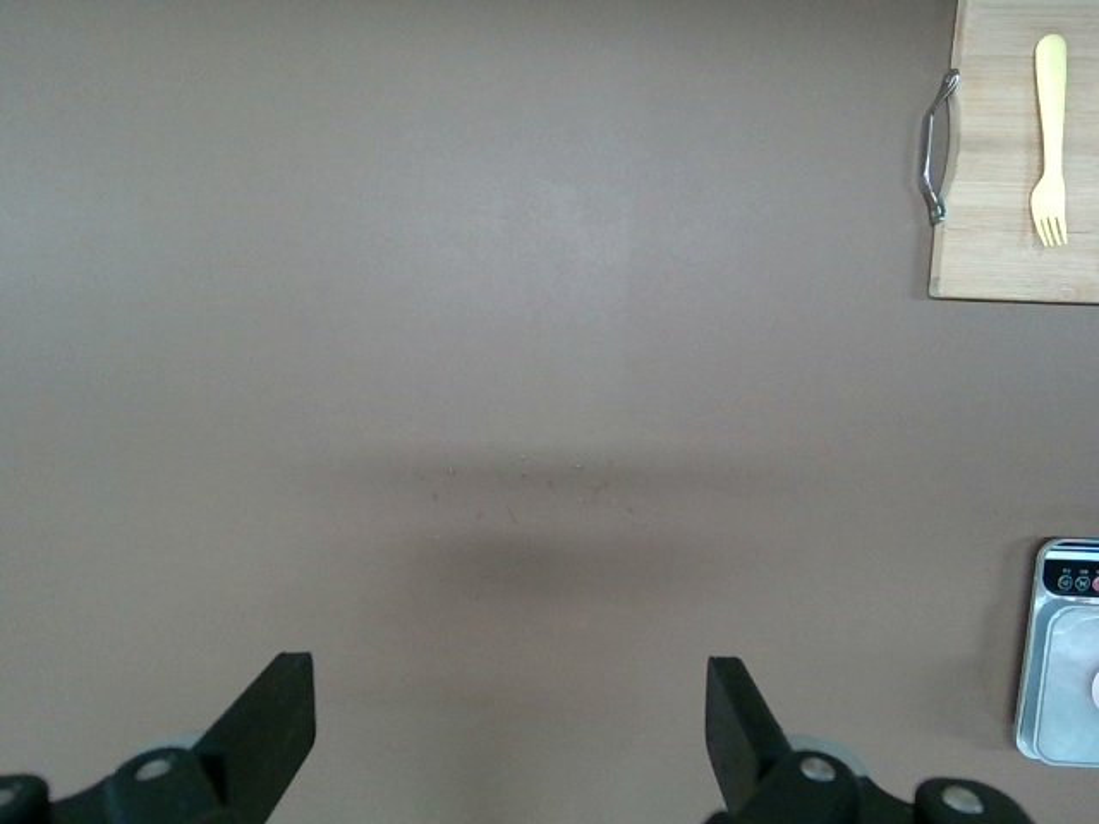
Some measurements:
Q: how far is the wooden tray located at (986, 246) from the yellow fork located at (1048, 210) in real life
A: 2.0 inches
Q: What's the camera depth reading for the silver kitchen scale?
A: 22.2 inches
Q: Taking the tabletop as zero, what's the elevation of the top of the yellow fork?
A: 0.6 inches
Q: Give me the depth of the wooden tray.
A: 21.1 inches
